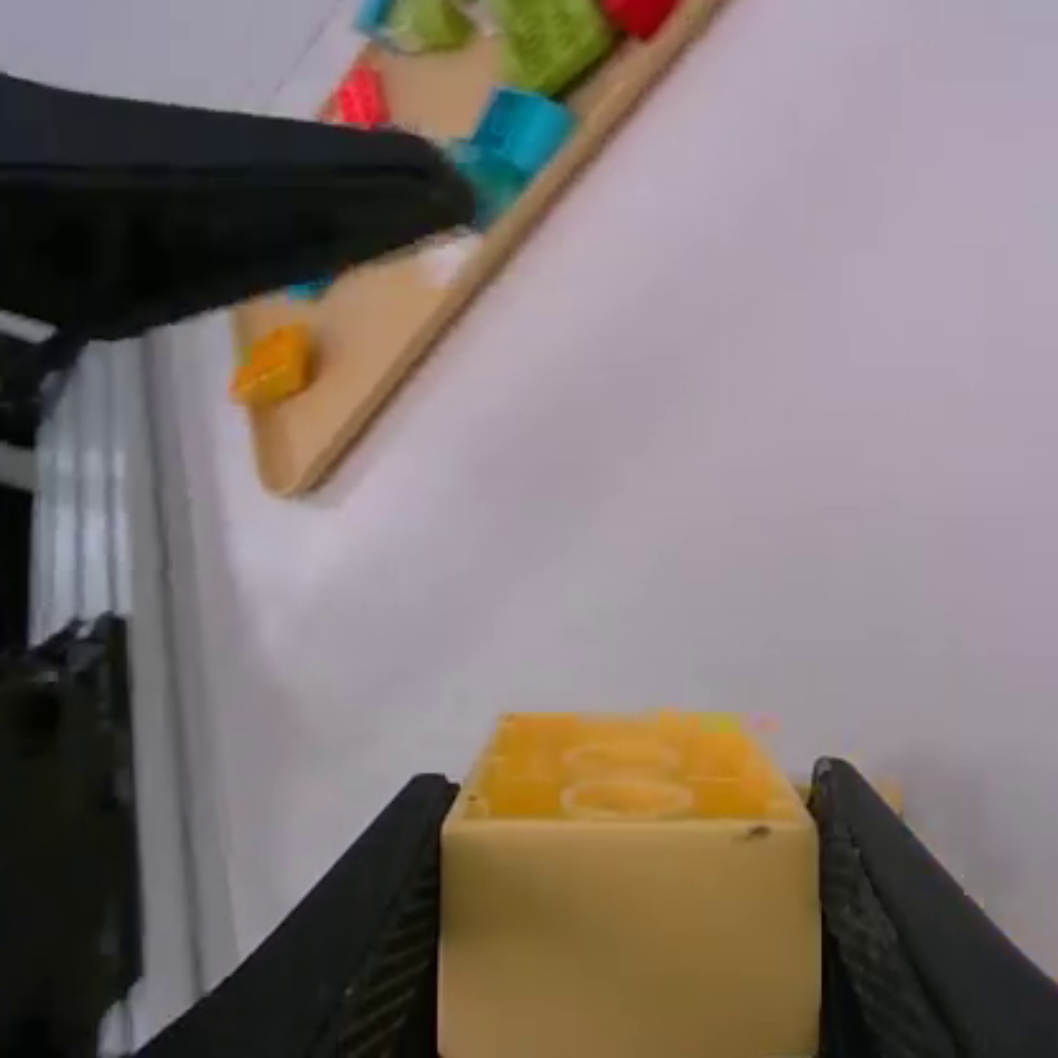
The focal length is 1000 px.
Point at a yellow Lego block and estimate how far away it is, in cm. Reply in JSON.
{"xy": [632, 911], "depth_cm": 8.0}
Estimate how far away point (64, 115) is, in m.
0.09
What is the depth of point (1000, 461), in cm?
27.2
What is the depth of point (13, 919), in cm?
12.3
